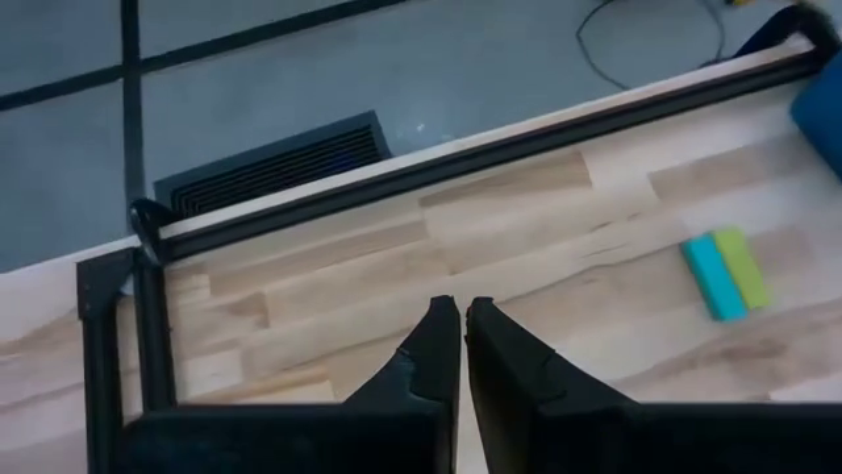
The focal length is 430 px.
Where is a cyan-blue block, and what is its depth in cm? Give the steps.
Position in the image: (720, 291)
Edges: (695, 238), (733, 320)
Apparent size = sqrt((733 - 695)**2 + (320 - 238)**2) = 90 px
True size ~ 7.8 cm
Distance from the camera = focal length * true size / apparent size = 430 * 7.8 / 90 = 37.3 cm
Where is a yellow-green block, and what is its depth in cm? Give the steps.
Position in the image: (729, 237)
Edges: (725, 229), (759, 307)
Apparent size = sqrt((759 - 725)**2 + (307 - 229)**2) = 85 px
True size ~ 7.4 cm
Distance from the camera = focal length * true size / apparent size = 430 * 7.4 / 85 = 37.4 cm
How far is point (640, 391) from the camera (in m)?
0.374
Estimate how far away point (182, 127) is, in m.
1.503
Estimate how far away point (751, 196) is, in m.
0.411
